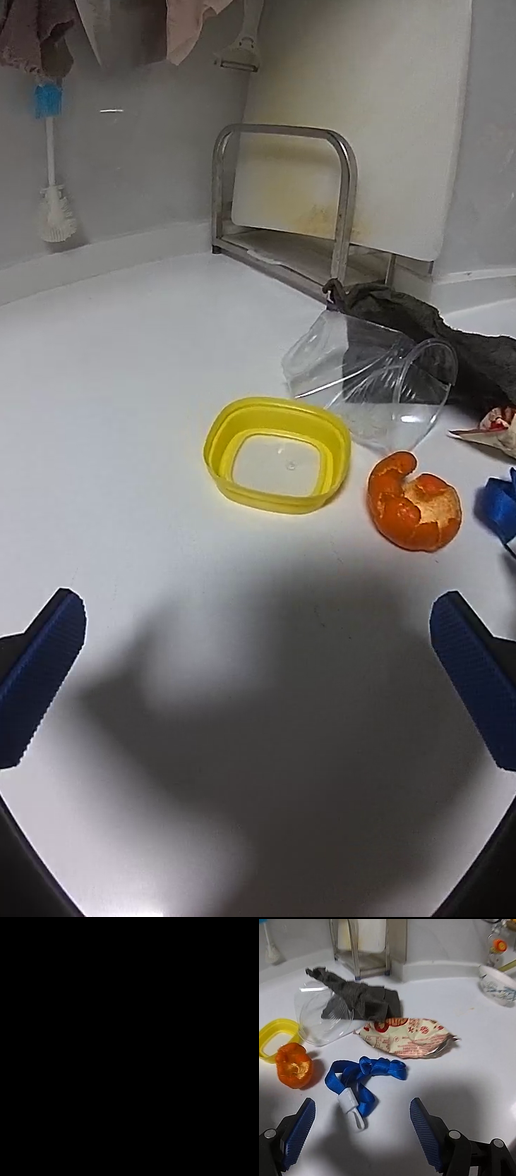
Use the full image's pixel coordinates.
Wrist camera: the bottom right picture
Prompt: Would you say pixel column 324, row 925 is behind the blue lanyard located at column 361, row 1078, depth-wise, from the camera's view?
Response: Yes

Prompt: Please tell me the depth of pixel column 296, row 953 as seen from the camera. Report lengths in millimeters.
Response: Roughly 388 millimeters

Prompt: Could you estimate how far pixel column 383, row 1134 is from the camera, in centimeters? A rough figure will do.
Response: Roughly 13 centimeters

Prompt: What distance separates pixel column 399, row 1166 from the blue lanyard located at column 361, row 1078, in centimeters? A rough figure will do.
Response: Roughly 9 centimeters

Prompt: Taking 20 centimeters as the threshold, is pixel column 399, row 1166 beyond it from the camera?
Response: No

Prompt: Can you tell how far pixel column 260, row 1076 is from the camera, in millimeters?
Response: Roughly 156 millimeters

